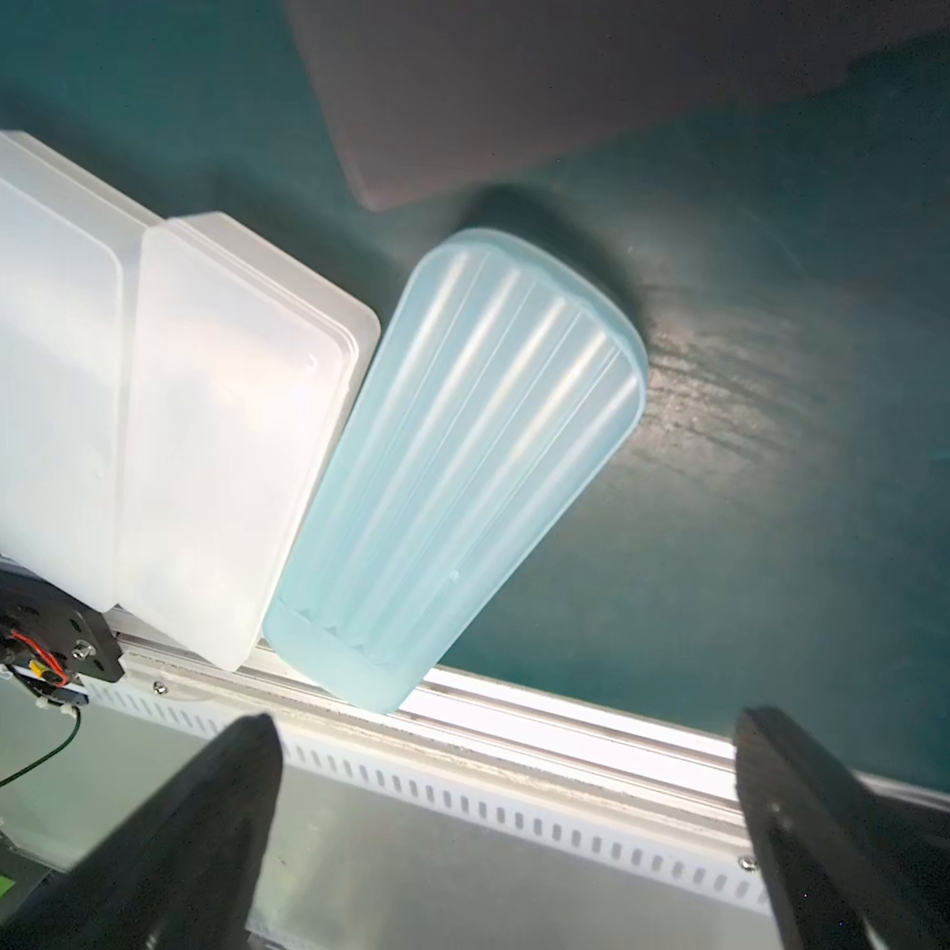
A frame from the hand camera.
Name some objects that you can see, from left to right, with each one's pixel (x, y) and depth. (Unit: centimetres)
- white plastic box: [248, 365], 16.9 cm
- light blue plastic case: [500, 382], 15.5 cm

